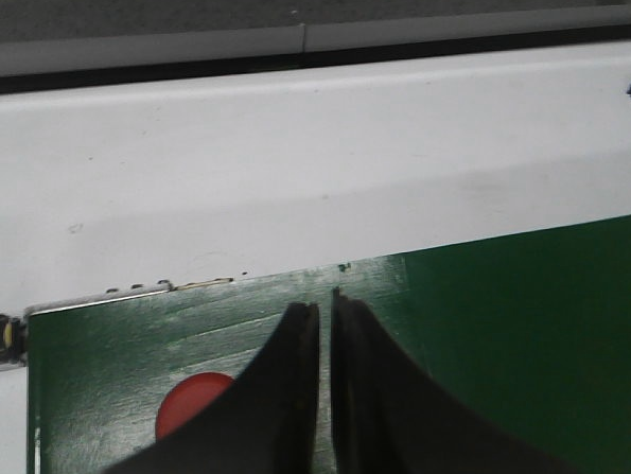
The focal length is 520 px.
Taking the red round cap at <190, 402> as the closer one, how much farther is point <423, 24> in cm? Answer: 13.6
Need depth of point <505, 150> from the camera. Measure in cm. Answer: 41.3
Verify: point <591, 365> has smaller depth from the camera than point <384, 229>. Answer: Yes
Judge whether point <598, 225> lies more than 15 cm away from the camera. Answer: Yes
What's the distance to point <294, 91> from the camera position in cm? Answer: 42.2
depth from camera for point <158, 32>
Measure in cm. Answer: 36.8
